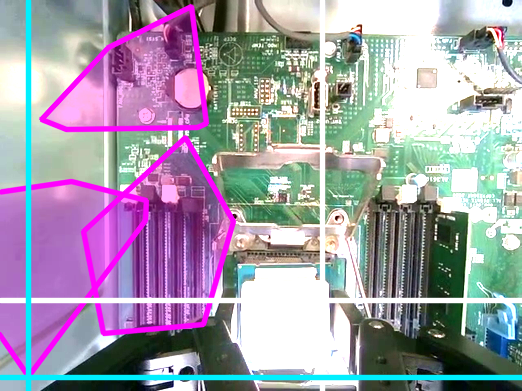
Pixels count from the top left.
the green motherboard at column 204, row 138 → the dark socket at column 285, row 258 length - 7.6 cm
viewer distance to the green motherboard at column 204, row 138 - 17.0 cm
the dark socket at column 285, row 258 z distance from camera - 16.5 cm
